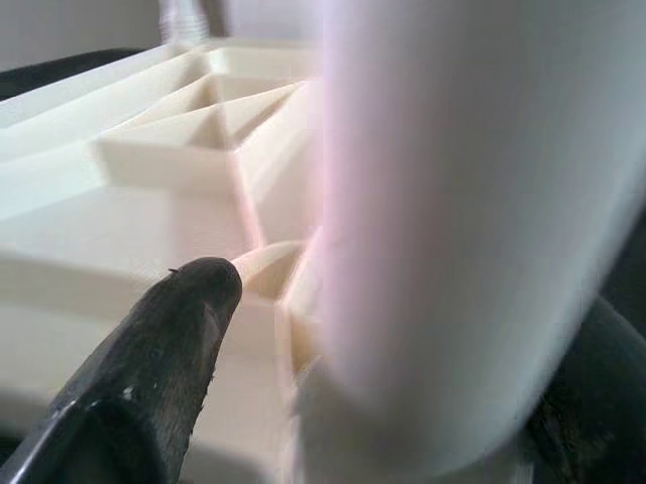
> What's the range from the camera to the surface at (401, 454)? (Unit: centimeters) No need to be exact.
6 cm
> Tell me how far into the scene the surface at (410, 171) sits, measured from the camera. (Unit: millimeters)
51 mm
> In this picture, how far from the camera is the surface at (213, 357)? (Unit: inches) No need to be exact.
3 in
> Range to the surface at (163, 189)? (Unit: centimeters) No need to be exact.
25 cm
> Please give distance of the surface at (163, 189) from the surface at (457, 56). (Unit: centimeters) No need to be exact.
24 cm
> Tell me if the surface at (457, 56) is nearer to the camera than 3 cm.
Nope
